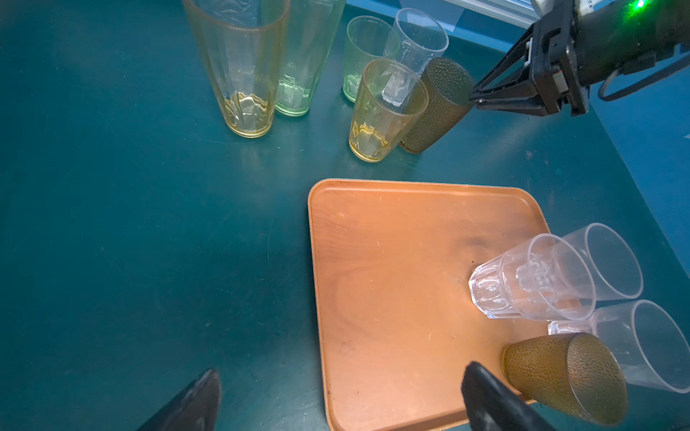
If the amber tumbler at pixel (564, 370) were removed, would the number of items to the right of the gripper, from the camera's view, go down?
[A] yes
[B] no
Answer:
[A] yes
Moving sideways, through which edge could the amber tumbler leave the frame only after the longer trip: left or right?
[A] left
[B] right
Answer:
[A] left
